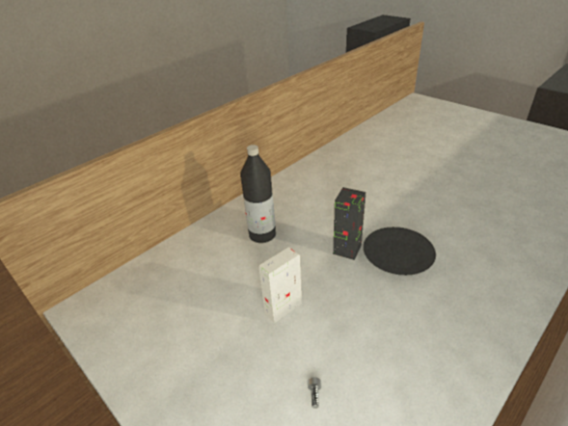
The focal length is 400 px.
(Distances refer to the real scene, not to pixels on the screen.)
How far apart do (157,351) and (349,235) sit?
1.898 feet

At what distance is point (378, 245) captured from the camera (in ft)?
3.953

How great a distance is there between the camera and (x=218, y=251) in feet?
4.039

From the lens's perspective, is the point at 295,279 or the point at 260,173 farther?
the point at 260,173

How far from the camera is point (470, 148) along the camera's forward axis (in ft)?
5.351

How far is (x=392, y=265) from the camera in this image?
44.82 inches

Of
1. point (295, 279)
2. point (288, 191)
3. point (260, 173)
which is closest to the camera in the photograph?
point (295, 279)

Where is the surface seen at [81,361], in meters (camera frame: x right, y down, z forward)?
(-0.482, 0.355, 0.950)

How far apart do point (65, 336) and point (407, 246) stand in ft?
3.164

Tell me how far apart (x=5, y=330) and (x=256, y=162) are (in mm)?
1971

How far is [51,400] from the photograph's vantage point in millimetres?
1850

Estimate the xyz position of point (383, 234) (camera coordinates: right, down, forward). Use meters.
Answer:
(0.304, 0.067, 1.231)

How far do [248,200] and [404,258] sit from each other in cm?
48.0

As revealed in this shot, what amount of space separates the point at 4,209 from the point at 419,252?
107.1 centimetres

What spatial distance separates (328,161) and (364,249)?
543 mm

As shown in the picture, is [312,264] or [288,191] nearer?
[312,264]

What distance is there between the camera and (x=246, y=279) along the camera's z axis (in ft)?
3.716

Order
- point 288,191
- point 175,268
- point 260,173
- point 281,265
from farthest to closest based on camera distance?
point 288,191 > point 175,268 > point 260,173 > point 281,265

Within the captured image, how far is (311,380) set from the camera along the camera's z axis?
0.852 metres

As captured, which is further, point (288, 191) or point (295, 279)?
point (288, 191)

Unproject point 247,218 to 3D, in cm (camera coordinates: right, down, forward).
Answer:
(-11.1, 1.6, 121.4)

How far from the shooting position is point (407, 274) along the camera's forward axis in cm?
108.9

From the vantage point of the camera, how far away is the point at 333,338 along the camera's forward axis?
37.94 inches
